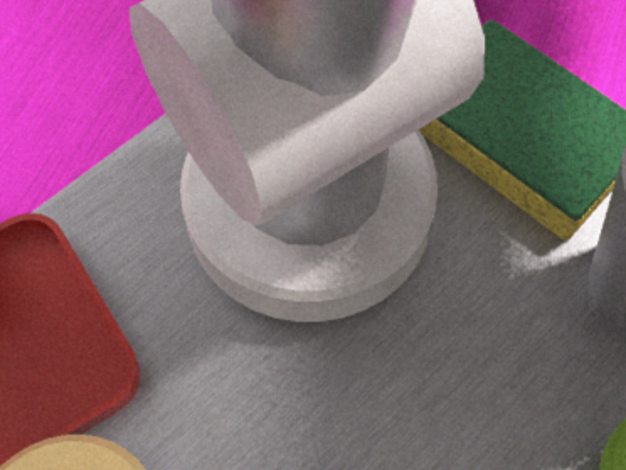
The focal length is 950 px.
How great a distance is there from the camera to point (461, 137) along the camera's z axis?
512 millimetres

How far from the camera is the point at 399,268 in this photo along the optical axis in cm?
47.4

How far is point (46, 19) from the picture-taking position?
58.5 cm

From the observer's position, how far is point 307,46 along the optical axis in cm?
32.0

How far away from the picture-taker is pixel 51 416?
472 millimetres

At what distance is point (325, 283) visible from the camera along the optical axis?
0.466 m

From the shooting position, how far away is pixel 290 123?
349mm

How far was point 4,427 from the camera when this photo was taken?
47.0cm
